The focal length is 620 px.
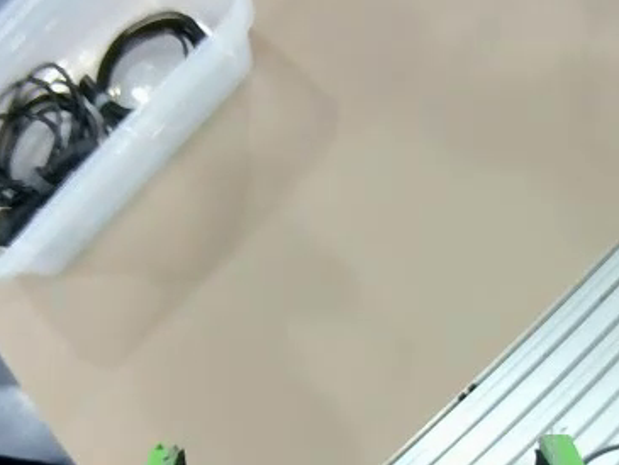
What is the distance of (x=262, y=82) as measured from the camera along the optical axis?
589 mm

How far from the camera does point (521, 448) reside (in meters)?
0.610

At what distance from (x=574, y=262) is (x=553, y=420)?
0.208 metres

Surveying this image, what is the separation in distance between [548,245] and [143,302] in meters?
0.371

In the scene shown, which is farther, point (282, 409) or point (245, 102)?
point (245, 102)

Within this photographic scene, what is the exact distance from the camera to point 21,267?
18.95 inches

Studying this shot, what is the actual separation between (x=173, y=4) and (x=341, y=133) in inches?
9.19

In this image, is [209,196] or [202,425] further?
[209,196]

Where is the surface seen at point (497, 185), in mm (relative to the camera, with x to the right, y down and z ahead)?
(167, -44, 533)

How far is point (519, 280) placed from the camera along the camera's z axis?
51.1cm

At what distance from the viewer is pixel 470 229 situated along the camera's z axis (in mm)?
527

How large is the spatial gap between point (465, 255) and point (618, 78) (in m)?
0.241

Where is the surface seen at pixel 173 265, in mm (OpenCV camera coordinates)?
(-125, 29, 559)

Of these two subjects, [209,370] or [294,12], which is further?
[294,12]

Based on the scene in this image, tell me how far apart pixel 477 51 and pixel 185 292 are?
357 millimetres

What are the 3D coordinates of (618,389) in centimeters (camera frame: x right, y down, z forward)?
(34.2, 17.0, 60.7)

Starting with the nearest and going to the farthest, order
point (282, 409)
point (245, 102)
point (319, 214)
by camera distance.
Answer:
point (282, 409) → point (319, 214) → point (245, 102)

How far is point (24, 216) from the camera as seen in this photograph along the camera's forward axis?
530 millimetres

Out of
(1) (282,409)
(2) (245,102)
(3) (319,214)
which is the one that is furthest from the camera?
(2) (245,102)

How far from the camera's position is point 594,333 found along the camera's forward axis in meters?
0.624

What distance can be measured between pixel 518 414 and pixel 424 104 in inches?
13.47

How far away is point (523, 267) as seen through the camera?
1.685 ft

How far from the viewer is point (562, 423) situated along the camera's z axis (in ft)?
1.997
